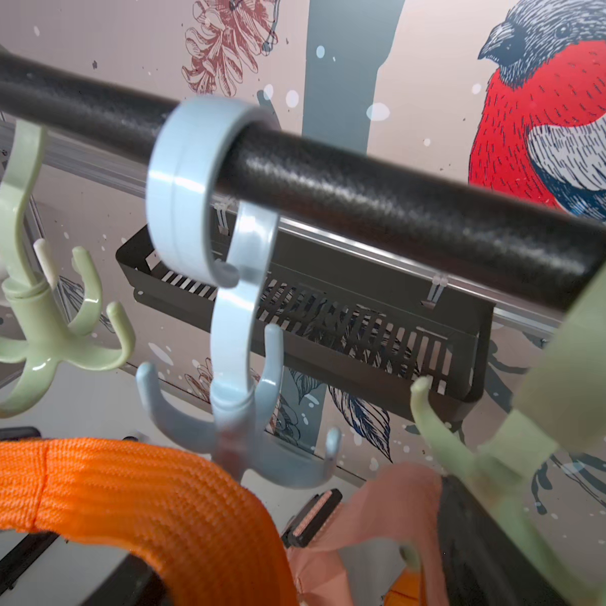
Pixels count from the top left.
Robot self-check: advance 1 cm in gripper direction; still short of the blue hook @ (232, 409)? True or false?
True
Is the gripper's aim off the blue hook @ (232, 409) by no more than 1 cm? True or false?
False
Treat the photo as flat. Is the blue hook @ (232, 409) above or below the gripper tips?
Above
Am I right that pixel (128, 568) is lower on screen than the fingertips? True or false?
True
